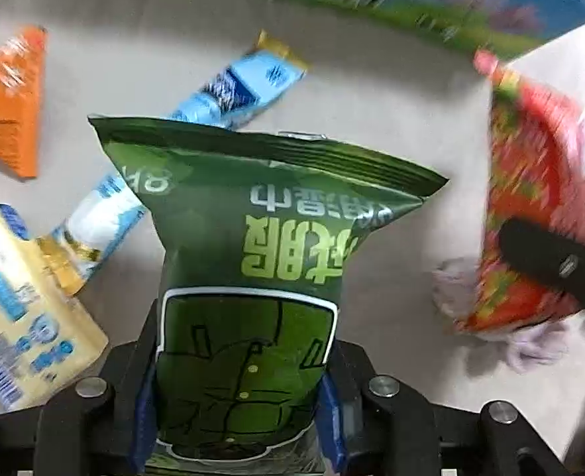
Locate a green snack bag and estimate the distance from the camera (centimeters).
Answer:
(257, 255), 8.2 centimeters

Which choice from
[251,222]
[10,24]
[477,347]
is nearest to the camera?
[251,222]

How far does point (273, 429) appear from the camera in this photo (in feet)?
0.305

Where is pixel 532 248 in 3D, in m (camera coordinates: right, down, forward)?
(0.109, 0.007, 0.161)

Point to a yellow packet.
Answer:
(8, 305)

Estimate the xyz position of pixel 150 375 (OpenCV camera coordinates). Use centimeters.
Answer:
(-3.2, 3.2, 8.6)

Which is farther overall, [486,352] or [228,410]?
[486,352]

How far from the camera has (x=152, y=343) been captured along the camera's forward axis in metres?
0.095

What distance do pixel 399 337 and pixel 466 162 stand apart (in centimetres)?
12.9

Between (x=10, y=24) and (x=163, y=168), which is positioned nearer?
(x=163, y=168)

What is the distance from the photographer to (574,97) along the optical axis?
0.303 meters

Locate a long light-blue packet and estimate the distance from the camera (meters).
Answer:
[223, 97], 0.212 meters

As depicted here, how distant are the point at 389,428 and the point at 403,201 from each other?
51 millimetres

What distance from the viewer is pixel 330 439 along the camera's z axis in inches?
3.09

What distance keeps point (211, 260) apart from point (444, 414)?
62 mm

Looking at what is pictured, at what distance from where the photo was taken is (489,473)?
6.2 centimetres

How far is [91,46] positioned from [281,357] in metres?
0.225

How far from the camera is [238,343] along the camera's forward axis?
0.275 feet

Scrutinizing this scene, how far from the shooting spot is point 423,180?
96 millimetres

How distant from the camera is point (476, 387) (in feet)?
0.913
